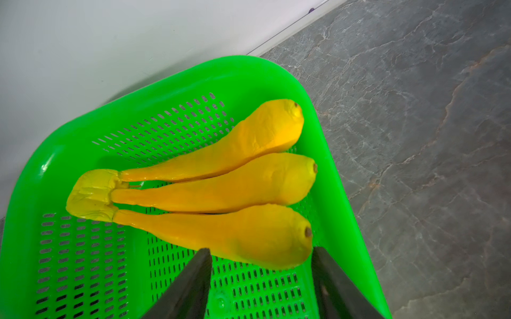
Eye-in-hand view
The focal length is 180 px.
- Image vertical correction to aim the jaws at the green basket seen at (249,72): up
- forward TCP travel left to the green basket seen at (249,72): 3.2 in
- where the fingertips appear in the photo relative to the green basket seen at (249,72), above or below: below
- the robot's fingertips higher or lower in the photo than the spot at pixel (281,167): lower
